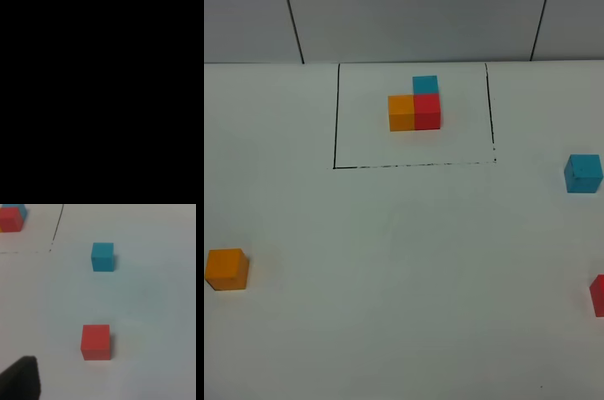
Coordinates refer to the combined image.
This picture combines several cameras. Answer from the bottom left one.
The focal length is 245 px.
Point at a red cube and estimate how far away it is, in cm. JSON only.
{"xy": [96, 342], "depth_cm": 34.4}
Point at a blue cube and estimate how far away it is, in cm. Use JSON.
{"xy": [103, 256], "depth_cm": 45.2}
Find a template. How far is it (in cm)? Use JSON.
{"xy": [5, 218], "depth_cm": 53.3}
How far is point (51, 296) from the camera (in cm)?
43.9
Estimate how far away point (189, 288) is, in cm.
43.4
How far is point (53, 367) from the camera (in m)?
0.36
